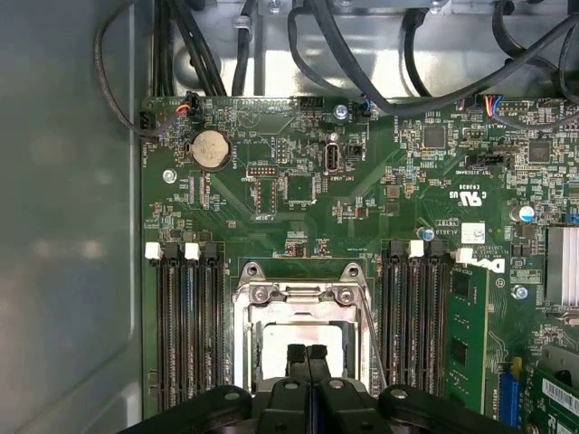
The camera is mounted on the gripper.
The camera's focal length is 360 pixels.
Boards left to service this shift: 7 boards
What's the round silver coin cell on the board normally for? It keeps the clock and BIOS settings powered when the machine is off.
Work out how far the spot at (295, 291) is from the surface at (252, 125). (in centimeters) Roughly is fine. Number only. 9
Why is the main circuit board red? It isn't red, it's green.
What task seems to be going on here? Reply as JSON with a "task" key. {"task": "working on the CPU socket area of a computer motherboard"}
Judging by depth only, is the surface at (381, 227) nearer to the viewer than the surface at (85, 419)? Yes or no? no
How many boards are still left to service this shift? 7 boards
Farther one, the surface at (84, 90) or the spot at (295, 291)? spot at (295, 291)
